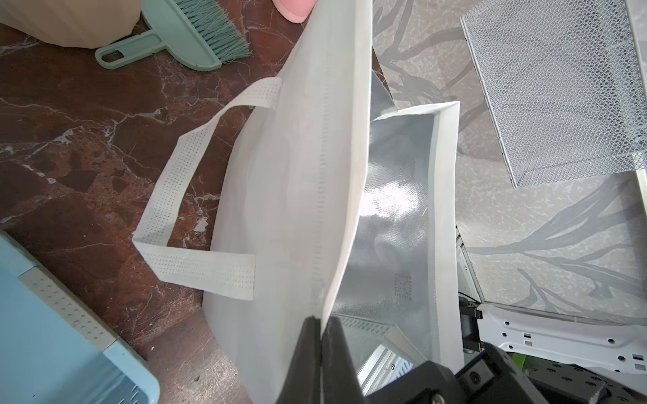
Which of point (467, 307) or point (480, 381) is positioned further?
point (467, 307)

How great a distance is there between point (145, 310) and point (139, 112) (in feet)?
0.757

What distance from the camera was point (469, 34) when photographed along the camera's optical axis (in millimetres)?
430

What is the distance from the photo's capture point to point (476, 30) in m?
0.442

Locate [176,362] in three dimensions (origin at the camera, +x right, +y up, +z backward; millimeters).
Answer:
(-178, -185, -276)

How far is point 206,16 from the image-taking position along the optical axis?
347mm

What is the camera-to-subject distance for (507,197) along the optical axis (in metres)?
0.599

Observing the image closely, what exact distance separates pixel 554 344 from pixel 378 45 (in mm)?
735

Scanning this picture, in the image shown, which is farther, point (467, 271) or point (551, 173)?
point (467, 271)

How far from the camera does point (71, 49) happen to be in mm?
262

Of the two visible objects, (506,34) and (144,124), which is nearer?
(144,124)

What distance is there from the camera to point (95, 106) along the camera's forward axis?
266 millimetres

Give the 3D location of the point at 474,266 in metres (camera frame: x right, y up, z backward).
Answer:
(0.503, -0.201, -0.745)

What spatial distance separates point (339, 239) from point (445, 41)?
0.668 m

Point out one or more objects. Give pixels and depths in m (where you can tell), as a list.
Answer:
- delivery bag (290, 175)
- green hand brush (181, 39): 0.326 m

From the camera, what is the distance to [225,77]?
1.189ft

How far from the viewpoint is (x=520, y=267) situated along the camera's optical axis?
64.8 cm

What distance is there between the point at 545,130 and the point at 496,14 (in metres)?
0.249
